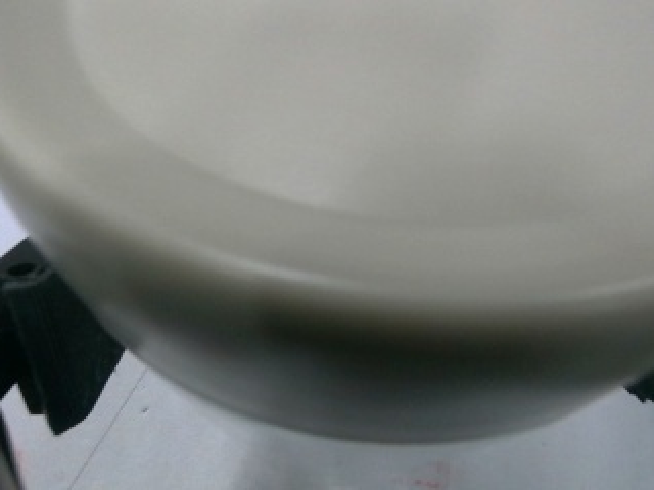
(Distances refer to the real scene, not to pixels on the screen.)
| the spot at (646, 431) / the spot at (620, 439) distance | 0.011 m. |
| the spot at (646, 431) depth estimate | 0.166 m. |
| lens-to-spot at (86, 464) distance | 0.155 m. |
| the spot at (620, 439) observed depth | 0.164 m. |
| measured distance the spot at (626, 423) to the spot at (131, 376) | 0.190 m. |
